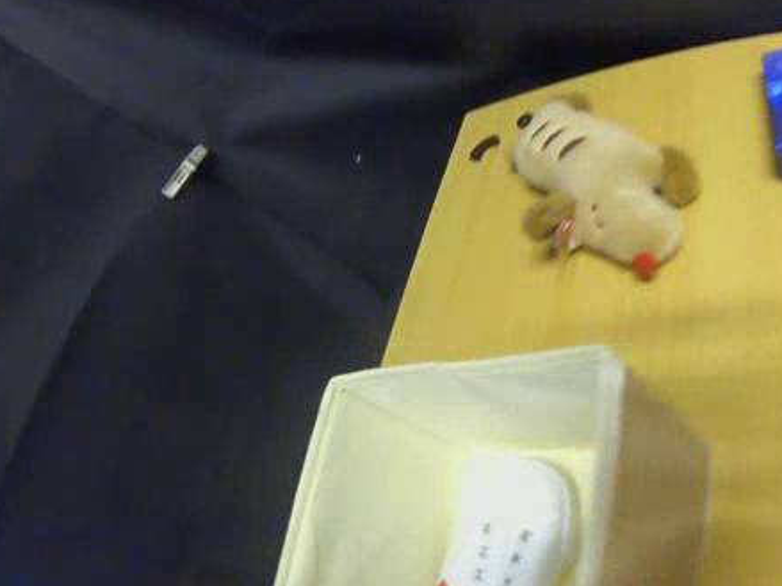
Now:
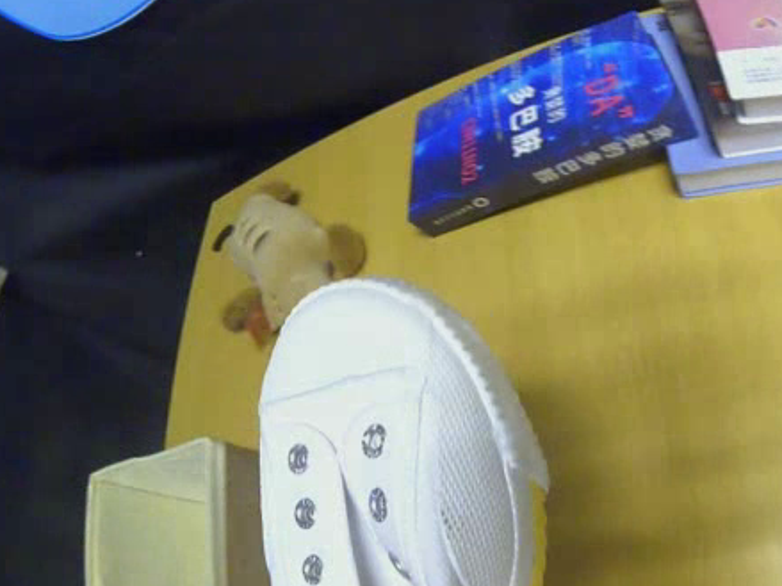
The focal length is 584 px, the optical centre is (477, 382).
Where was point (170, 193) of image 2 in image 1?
[409, 99]
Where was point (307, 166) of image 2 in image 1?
[598, 91]
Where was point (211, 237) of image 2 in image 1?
[465, 148]
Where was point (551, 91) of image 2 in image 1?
out of view
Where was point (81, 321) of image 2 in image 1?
[280, 221]
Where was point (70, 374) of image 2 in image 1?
[255, 276]
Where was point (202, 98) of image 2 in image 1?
out of view
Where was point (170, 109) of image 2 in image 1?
[448, 3]
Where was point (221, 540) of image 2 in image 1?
[598, 505]
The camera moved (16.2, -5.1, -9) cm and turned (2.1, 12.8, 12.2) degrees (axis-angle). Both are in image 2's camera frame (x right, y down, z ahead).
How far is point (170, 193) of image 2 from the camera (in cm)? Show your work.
Match in image 1: (409, 99)
Lens distortion: too large to triangulate
Depth ≈ 88.4 cm
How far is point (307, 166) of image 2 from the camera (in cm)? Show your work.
Match in image 1: (598, 91)
Lens distortion: too large to triangulate
Depth ≈ 72.7 cm
